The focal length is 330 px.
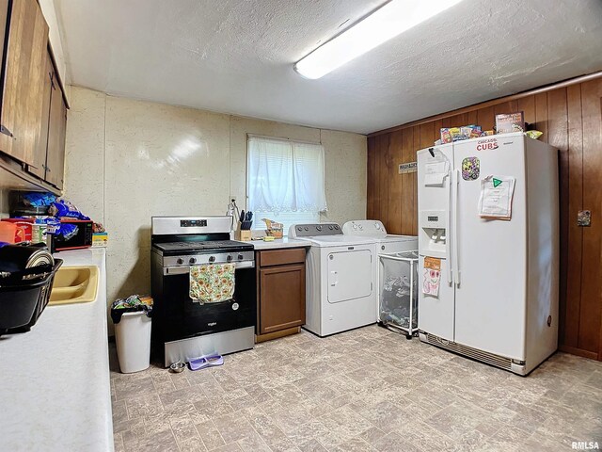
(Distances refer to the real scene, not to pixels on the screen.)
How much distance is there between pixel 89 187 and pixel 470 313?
141 inches

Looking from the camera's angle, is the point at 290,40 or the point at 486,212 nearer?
the point at 290,40

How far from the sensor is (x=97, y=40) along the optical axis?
2.13m

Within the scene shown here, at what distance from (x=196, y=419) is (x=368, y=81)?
2811 millimetres

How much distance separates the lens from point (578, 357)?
2.84m

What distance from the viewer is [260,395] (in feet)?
7.33

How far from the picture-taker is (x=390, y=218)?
4523mm

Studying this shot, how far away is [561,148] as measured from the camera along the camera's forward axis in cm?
293

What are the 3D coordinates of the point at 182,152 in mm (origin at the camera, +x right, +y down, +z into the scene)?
(-1261, -783, 3451)

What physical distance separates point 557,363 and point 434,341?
37.8 inches

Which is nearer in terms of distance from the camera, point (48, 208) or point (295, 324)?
point (48, 208)

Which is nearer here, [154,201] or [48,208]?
[48,208]

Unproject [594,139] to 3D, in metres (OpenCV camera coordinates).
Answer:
(2.47, -0.73, 2.74)

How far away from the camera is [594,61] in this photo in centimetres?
246

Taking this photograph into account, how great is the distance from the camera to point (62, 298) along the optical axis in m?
1.55

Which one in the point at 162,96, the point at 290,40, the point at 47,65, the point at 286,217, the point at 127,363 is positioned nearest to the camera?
the point at 47,65

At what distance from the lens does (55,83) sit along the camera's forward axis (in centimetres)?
201

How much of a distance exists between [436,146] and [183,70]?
7.49ft

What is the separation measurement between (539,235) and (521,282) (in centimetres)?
44

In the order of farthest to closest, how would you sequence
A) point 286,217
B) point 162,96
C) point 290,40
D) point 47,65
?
point 286,217, point 162,96, point 290,40, point 47,65

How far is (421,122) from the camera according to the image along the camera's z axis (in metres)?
4.04

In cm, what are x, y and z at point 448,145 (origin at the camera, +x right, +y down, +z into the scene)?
(131, -72, 291)

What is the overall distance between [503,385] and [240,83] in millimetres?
3159
